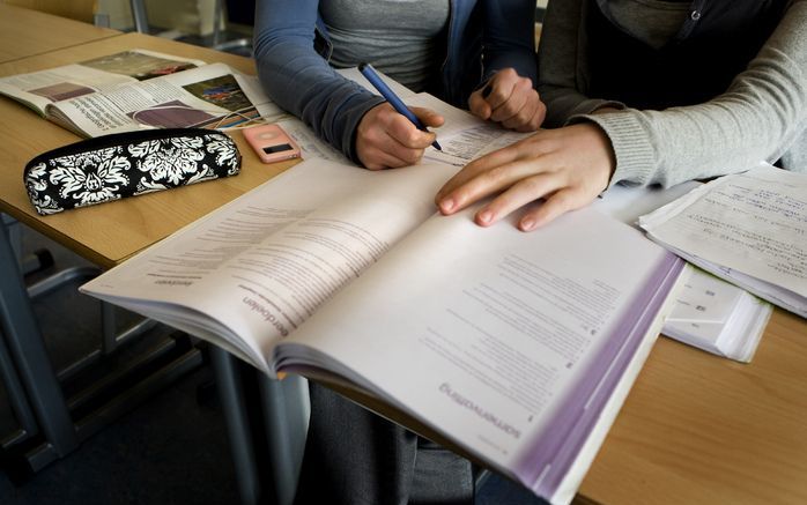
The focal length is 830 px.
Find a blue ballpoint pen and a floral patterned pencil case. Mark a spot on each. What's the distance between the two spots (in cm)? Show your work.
Blue ballpoint pen: pixel (392, 98), depth ≈ 81.5 cm
Floral patterned pencil case: pixel (127, 165), depth ≈ 76.8 cm
Offset across the image ≈ 25.5 cm
Depth offset = 81.5 − 76.8 = 4.7 cm
Total distance = √(offset across the image² + depth offset²) = √(25.5² + 4.7²) = 25.9 cm
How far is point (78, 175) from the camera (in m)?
0.746
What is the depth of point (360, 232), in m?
0.660
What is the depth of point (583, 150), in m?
0.721
